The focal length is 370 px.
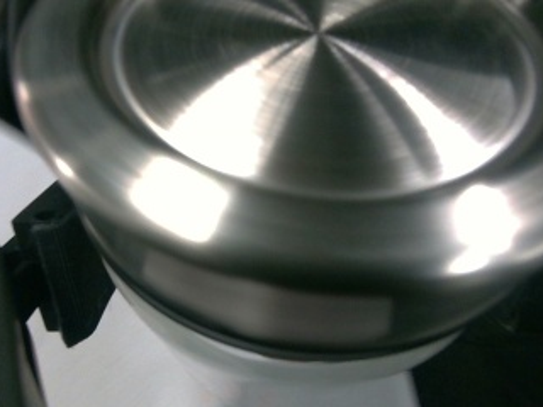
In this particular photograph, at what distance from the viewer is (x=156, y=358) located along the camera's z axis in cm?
19.4

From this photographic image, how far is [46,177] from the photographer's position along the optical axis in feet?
0.84

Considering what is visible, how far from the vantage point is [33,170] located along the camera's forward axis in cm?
25.8

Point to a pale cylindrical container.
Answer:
(255,356)

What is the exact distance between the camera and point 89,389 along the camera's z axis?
18.0 cm

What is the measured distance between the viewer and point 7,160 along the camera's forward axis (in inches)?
10.24

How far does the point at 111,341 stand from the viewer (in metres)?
0.20

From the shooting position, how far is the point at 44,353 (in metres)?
0.19
